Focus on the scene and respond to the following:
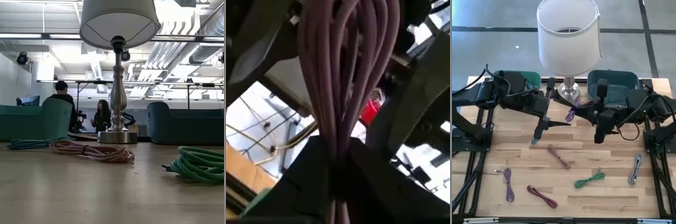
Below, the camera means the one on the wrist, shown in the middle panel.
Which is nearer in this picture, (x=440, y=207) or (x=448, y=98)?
(x=440, y=207)

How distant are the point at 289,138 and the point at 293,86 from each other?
1.952 metres

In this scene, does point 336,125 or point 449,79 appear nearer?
point 336,125

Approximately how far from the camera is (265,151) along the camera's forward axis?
8.369 feet

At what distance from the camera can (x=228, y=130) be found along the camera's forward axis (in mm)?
2301

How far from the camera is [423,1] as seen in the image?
0.173m

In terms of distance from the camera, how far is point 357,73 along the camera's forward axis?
98 millimetres

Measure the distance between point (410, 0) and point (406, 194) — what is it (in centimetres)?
13.4

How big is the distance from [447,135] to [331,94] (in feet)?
0.364

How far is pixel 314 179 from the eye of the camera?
7.4cm

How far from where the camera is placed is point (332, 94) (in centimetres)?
9.4

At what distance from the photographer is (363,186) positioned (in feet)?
0.248

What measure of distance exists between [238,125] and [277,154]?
0.431m

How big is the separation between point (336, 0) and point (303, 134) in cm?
294.3

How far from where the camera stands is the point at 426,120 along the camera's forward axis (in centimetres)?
17.3

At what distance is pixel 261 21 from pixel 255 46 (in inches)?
0.48

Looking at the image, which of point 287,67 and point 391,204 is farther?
point 287,67

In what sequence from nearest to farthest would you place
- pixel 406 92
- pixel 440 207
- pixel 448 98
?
pixel 440 207
pixel 406 92
pixel 448 98

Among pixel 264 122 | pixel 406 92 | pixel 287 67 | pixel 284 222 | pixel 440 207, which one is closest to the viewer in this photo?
pixel 284 222

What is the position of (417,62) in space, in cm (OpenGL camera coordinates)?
(3.6, 2.3, -14.9)

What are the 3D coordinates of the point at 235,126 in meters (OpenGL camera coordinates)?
(-0.796, -0.113, -2.395)

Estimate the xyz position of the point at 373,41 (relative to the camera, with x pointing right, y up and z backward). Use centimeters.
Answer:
(1.0, 2.2, -9.7)

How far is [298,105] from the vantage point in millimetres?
1087
